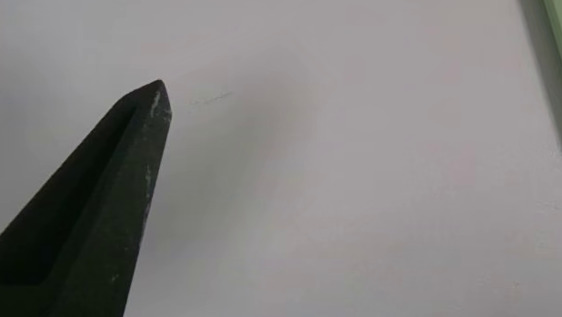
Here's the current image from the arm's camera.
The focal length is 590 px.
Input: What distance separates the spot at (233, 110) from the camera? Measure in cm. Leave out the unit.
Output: 24.7
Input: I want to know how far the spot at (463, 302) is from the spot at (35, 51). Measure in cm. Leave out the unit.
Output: 20.4
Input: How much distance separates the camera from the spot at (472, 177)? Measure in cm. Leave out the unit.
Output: 24.3
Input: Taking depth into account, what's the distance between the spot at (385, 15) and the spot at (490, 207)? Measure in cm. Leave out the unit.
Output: 9.4
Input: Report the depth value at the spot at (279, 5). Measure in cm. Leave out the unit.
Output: 25.0
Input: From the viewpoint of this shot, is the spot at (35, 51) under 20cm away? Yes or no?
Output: No.
